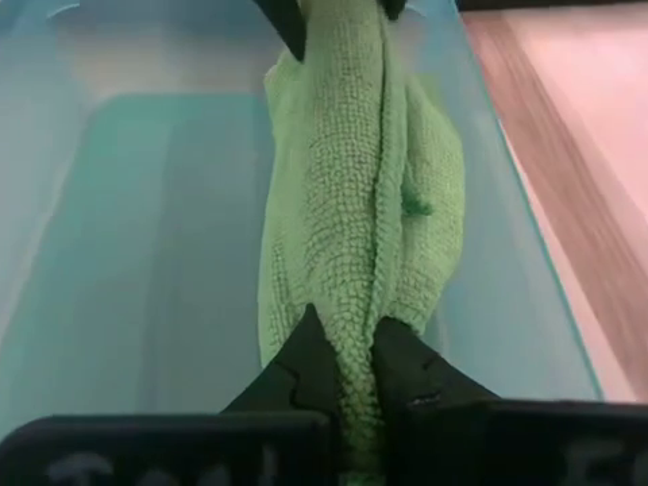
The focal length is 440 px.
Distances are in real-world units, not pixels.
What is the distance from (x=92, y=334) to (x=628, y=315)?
0.222 metres

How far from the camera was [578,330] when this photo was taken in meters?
0.185

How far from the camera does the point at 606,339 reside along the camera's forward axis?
184 millimetres

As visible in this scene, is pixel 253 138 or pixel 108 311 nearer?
pixel 108 311

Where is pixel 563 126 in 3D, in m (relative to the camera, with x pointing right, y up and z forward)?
(0.136, 0.067, 0.260)

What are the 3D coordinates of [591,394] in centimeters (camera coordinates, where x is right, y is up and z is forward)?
(9.9, -5.6, 16.9)

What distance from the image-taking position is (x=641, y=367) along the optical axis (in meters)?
0.178

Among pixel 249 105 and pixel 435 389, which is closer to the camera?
pixel 435 389

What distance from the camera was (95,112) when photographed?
0.246 m

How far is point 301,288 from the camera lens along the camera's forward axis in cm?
10.6

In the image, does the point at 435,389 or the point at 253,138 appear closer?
the point at 435,389

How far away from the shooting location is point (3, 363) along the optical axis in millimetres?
164

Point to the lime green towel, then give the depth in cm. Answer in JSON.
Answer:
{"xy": [365, 231], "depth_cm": 10.5}

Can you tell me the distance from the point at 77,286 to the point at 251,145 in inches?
4.35

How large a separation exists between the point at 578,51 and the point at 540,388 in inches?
9.59

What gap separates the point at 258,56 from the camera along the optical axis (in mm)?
259

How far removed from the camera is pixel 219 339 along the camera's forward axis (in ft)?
0.566
